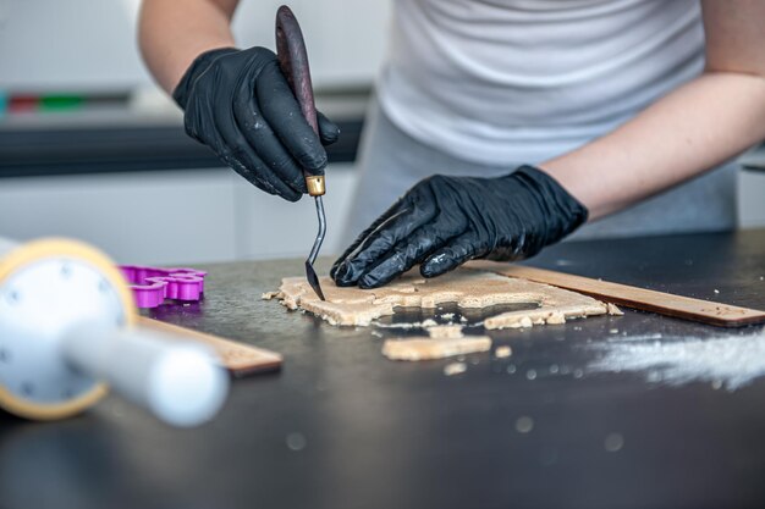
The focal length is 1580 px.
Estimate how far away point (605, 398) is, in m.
0.86
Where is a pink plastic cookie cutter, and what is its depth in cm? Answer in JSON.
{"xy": [163, 285], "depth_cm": 108.5}
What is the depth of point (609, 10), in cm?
141.6
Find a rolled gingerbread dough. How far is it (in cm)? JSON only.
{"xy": [436, 294], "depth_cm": 108.3}
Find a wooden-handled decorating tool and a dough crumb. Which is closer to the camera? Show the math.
Wooden-handled decorating tool: at (308, 108), depth ≈ 113.4 cm
Dough crumb: at (434, 347), depth ≈ 93.3 cm
Comparison: 93.3 < 113.4
Answer: dough crumb
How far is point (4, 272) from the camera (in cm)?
78.5
